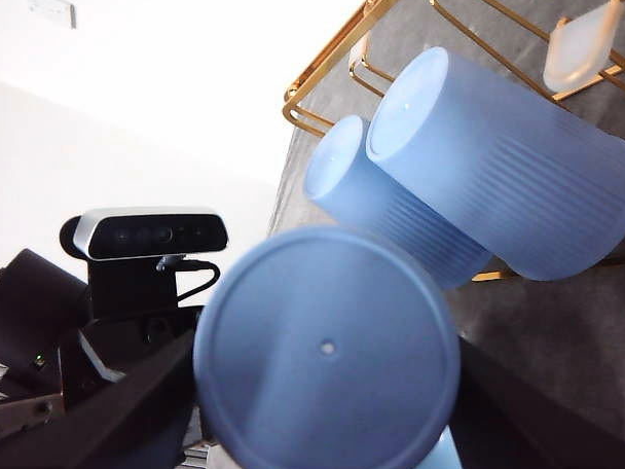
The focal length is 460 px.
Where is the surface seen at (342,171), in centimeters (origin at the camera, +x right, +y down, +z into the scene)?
(1.6, -3.4, 24.9)

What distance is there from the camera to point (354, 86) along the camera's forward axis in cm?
69.4

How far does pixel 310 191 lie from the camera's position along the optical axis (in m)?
0.27

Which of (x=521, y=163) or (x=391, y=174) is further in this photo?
(x=391, y=174)

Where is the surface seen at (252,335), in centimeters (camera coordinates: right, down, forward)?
(-1.3, 2.1, 9.7)

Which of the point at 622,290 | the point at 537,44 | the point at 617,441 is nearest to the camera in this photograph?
the point at 617,441

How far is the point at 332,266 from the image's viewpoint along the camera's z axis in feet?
0.33

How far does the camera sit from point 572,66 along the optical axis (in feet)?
0.41

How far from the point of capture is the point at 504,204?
20.0cm

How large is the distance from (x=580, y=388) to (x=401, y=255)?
0.20 m

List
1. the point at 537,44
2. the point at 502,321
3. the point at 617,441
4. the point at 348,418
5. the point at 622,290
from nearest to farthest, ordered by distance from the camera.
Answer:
1. the point at 617,441
2. the point at 348,418
3. the point at 622,290
4. the point at 502,321
5. the point at 537,44

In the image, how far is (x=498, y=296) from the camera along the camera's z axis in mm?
316

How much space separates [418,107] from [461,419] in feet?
0.43

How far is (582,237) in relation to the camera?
0.674 ft

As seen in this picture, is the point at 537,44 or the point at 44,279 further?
the point at 537,44

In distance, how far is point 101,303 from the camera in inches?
8.76

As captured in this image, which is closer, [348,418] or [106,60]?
[348,418]

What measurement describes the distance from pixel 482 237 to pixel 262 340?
6.31 inches

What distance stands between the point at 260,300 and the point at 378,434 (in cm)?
3.6

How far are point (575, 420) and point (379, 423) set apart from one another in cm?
3.4

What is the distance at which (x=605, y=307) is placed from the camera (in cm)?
24.6

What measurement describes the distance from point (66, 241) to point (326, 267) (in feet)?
0.59

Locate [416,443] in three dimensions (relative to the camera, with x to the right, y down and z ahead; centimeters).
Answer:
(2.0, 4.1, 9.1)
